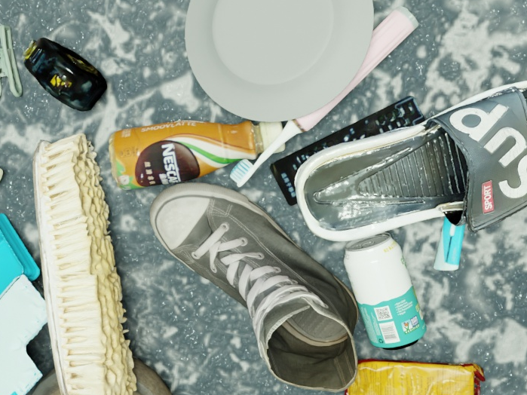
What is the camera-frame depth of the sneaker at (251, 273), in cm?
63.8
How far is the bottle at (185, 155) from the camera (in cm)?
67.0
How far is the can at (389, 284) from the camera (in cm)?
65.6
